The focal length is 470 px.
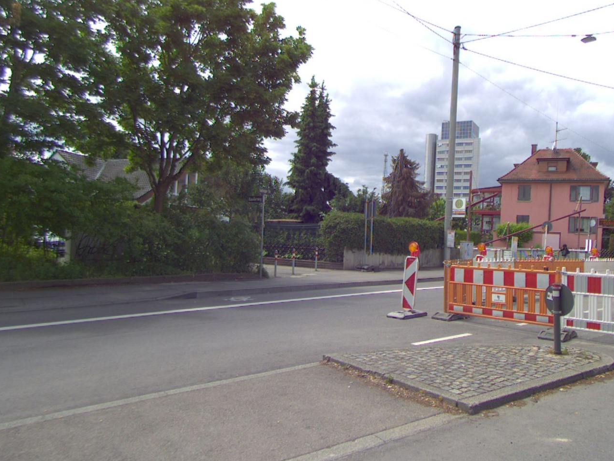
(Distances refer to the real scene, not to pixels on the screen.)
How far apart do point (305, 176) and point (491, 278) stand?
1774 centimetres

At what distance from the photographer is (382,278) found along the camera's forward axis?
16826 millimetres

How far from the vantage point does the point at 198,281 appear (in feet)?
43.8

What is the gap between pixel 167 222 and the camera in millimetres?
14113

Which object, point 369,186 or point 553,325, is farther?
point 369,186

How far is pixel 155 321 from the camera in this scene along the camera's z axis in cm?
821

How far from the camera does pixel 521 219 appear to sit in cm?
4200

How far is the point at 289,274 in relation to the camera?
663 inches

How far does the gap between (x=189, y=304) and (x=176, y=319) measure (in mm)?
1685

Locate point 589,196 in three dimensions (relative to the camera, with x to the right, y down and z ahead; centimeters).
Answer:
(2651, -306, 4267)

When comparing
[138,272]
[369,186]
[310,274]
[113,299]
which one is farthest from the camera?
[369,186]

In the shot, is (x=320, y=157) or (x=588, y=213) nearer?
(x=320, y=157)

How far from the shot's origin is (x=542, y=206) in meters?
44.7

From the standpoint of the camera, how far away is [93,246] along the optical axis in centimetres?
1589

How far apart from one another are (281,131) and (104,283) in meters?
6.67

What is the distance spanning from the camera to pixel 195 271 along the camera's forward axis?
577 inches

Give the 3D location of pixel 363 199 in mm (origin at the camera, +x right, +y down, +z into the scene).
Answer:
(2463, -1269, 20308)

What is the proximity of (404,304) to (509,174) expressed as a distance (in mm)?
41371

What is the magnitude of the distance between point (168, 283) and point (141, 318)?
428cm

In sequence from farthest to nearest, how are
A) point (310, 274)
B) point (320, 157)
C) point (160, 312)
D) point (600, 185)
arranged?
point (600, 185), point (320, 157), point (310, 274), point (160, 312)

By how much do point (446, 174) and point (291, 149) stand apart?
828cm

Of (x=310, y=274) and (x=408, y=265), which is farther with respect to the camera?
(x=310, y=274)

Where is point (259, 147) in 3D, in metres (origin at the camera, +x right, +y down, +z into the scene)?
(-1.41, -2.42, 14.49)
